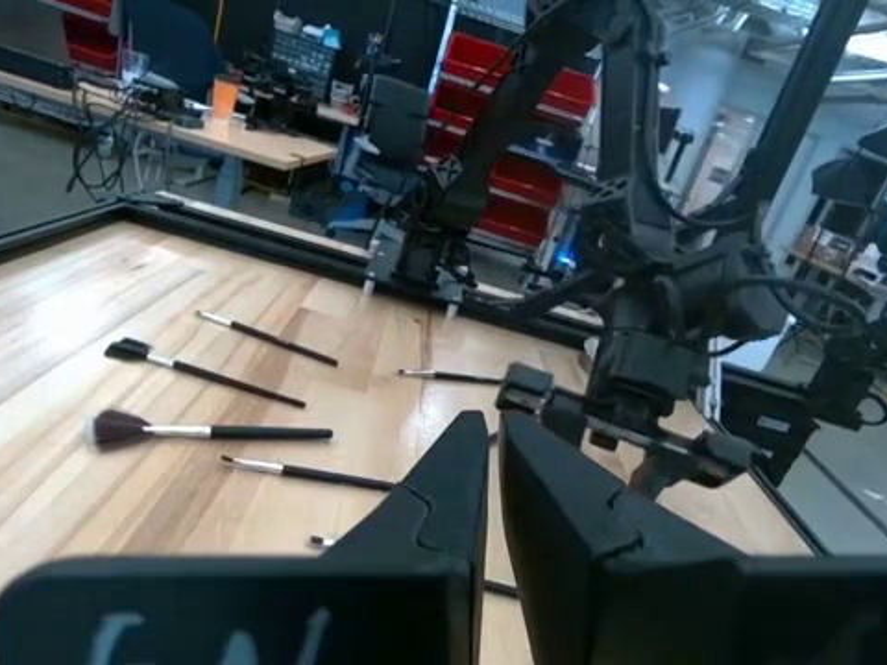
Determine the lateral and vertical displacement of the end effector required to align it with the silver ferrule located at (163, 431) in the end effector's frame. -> Left by 18.8 cm, then down by 13.1 cm.
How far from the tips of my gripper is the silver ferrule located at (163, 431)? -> About 33.2 cm.
